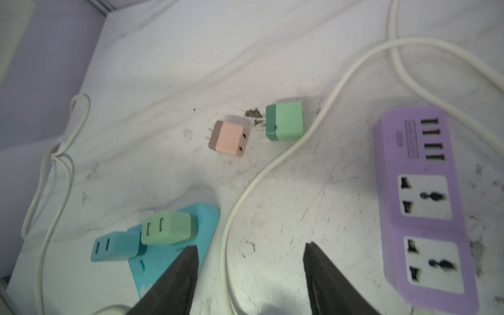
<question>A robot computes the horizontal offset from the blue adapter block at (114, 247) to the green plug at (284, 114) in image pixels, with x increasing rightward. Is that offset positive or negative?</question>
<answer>positive</answer>
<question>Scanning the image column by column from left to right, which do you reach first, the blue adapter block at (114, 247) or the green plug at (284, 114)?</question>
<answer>the blue adapter block</answer>
